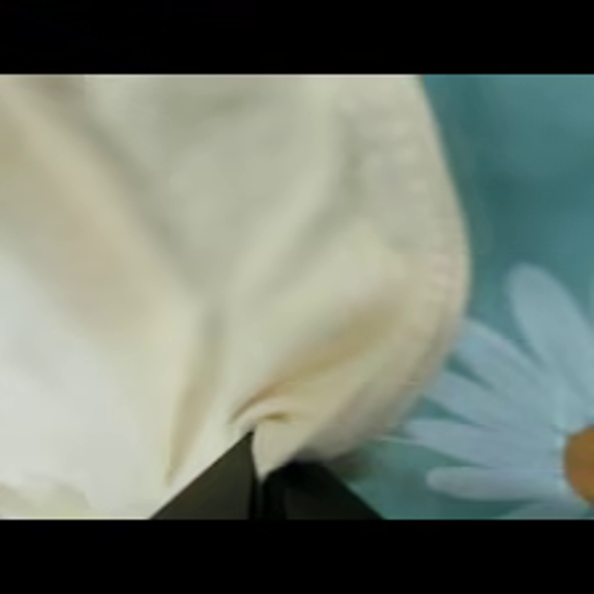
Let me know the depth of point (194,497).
14.1cm

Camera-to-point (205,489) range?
14.6cm

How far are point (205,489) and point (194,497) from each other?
0.5cm

